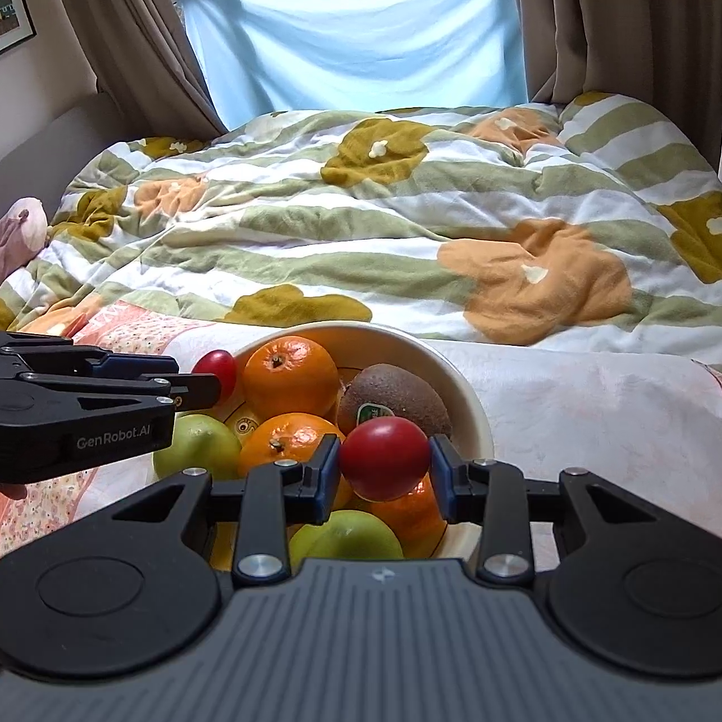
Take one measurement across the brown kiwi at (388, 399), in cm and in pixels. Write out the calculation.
Real size ≈ 5.3 cm
Opposite edges: (340, 399), (442, 400)
Apparent size = sqrt((442 - 340)^2 + (400 - 399)^2) = 102 px
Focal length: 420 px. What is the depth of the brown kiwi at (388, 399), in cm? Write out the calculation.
Depth = focal length * real size / apparent size = 420 * 5.3 / 102 = 21.8 cm
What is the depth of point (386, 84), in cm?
119.7
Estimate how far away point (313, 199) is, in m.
0.792
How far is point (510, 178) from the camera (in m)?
0.655
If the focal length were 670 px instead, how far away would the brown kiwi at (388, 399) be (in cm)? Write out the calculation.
Depth = focal length * real size / apparent size = 670 * 5.3 / 102 = 34.8 cm
